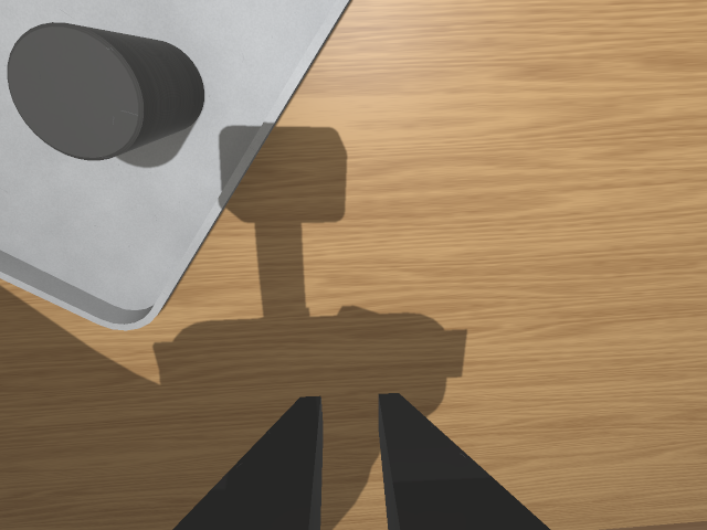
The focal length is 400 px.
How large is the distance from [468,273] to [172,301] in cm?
15.3

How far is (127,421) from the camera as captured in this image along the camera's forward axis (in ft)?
0.79

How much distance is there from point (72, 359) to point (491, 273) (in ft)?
0.75

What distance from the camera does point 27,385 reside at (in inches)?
8.85

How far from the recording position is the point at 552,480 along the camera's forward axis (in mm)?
284

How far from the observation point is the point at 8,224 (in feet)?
0.60

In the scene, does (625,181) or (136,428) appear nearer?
(625,181)

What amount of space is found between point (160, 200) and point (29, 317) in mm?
101

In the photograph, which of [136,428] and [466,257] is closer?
[466,257]

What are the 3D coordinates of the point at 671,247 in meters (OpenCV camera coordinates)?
(0.164, -0.009, 0.208)

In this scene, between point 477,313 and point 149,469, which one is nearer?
point 477,313

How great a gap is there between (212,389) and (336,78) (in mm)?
179

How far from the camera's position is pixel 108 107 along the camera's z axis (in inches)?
4.25

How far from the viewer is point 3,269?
18.0cm

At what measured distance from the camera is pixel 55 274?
19.3 centimetres

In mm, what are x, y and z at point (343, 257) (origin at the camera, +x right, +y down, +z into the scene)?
(-5, -4, 201)

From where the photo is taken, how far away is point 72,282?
0.20 m
